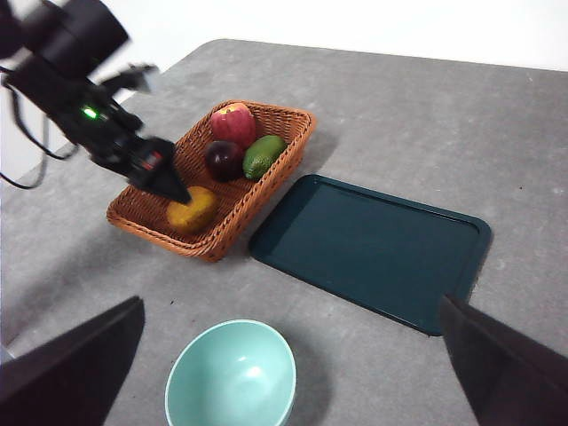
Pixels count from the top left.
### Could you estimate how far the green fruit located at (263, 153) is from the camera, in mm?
roughly 567 millimeters

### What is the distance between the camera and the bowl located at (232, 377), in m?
roughly 0.407 meters

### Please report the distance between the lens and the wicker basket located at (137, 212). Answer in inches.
roughly 22.6 inches

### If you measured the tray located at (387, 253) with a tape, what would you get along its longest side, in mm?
roughly 266 millimeters

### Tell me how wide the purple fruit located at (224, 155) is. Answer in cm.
roughly 5.3 centimeters

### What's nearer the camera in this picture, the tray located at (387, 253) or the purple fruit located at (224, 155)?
the tray

